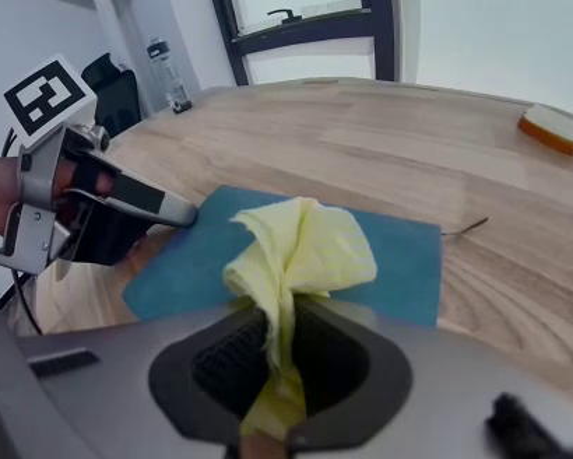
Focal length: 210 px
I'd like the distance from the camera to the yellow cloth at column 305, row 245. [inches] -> 4.4
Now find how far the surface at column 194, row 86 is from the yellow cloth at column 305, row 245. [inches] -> 51.8
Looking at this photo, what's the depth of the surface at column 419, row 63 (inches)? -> 21.9
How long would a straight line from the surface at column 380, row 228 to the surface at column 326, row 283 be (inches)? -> 2.5
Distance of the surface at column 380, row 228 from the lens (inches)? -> 5.6
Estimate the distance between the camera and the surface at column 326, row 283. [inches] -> 4.3
